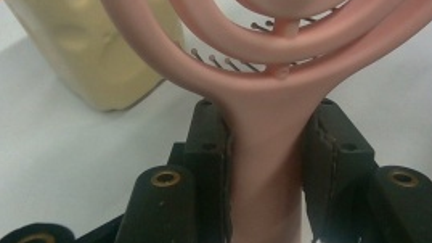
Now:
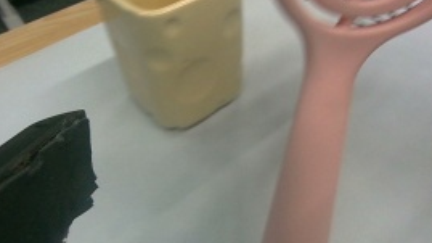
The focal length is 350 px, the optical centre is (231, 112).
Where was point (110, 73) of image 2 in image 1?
[30, 53]
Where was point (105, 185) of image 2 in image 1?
[39, 186]
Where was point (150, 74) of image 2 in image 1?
[66, 55]
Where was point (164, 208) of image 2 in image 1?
[109, 203]
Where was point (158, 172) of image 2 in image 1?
[99, 163]
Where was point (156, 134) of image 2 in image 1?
[93, 118]
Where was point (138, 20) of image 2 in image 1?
out of view
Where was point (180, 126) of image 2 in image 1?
[118, 107]
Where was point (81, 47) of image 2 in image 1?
out of view
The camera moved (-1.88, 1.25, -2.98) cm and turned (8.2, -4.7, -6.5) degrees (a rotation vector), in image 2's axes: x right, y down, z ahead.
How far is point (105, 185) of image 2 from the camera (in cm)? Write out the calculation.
In image 1: (39, 186)
Lens distortion: small
With the camera's turn undone = (39, 186) rotated by (-8.2, 4.7, 6.5) degrees = (59, 215)
Shift in x = 59 - 105 = -46 px
Pixels from centre = 59 - 231 = -172 px
Depth = (focal length · move right - pixels from centre · move ahead) / shift = (350 · (-1.88) - (-172) · (-2.98)) / (-46) = (-658 - 512.56) / (-46) = -1170.56 / (-46) = 25.4 cm
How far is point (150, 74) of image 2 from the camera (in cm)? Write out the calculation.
In image 1: (66, 55)
Lens distortion: small
With the camera's turn undone = (66, 55) rotated by (-8.2, 4.7, 6.5) degrees = (106, 91)
Shift in x = 106 - 150 = -44 px
Pixels from centre = 106 - 231 = -125 px
Depth = (focal length · move right - pixels from centre · move ahead) / shift = (350 · (-1.88) - (-125) · (-2.98)) / (-44) = (-658 - 372.5) / (-44) = -1030.5 / (-44) = 23.4 cm
